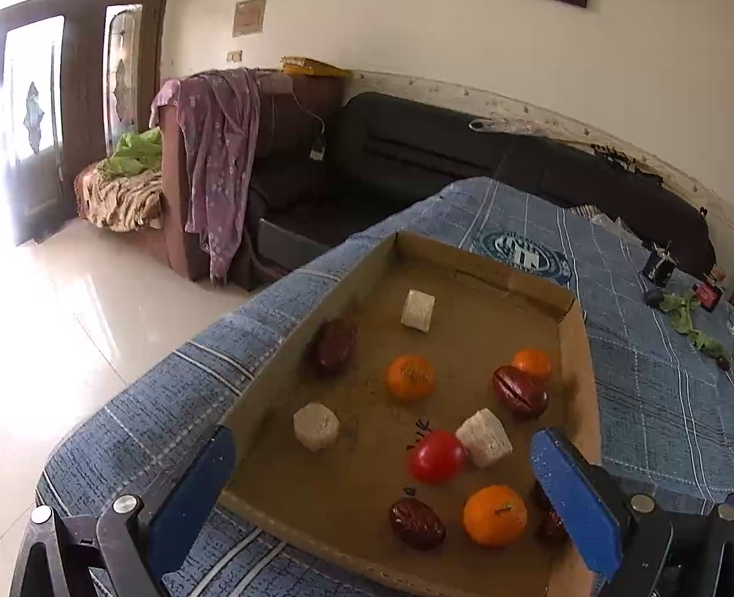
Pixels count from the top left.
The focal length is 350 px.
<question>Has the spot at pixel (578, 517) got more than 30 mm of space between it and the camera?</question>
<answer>yes</answer>
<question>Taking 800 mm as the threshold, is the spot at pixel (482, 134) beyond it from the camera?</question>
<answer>yes</answer>
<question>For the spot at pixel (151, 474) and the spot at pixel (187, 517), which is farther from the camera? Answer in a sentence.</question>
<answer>Between the spot at pixel (151, 474) and the spot at pixel (187, 517), the object deeper in the scene is the spot at pixel (151, 474).</answer>
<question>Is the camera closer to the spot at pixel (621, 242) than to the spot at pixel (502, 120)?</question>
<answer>yes</answer>
